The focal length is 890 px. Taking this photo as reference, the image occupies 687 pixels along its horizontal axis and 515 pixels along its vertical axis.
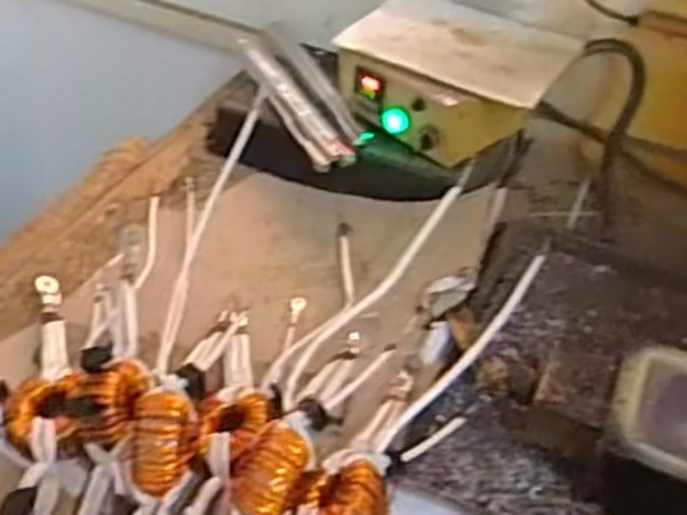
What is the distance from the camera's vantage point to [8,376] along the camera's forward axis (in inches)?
33.29

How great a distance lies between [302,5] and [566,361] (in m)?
0.74

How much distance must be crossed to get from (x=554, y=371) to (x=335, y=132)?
1.401 ft

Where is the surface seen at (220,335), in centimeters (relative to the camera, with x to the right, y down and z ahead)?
(-11.2, 7.0, 79.6)

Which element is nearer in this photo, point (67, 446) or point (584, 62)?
point (67, 446)

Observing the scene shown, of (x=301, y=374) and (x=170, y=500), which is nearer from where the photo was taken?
(x=170, y=500)

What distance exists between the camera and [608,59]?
1.17 meters

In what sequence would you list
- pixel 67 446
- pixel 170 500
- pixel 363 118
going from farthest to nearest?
pixel 363 118
pixel 67 446
pixel 170 500

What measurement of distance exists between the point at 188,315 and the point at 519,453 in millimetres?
365

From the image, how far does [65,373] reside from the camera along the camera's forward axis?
2.559 ft

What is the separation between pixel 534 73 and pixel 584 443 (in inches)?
19.06

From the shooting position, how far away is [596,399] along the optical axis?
29.52 inches

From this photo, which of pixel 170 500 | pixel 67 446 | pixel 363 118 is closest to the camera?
pixel 170 500

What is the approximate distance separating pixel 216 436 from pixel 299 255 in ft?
1.04

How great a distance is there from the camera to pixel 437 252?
0.93 meters

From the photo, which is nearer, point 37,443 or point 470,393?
point 37,443

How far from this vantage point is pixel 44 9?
1.46 metres

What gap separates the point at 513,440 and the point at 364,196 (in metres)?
0.37

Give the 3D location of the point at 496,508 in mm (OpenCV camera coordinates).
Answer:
(125, 206, 741)

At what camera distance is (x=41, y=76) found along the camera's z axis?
1497 millimetres

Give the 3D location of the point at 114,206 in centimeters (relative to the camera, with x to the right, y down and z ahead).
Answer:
(-27.1, -6.0, 103.3)

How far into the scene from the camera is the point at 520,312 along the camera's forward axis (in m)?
0.92

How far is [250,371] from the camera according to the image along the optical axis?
83.7 centimetres
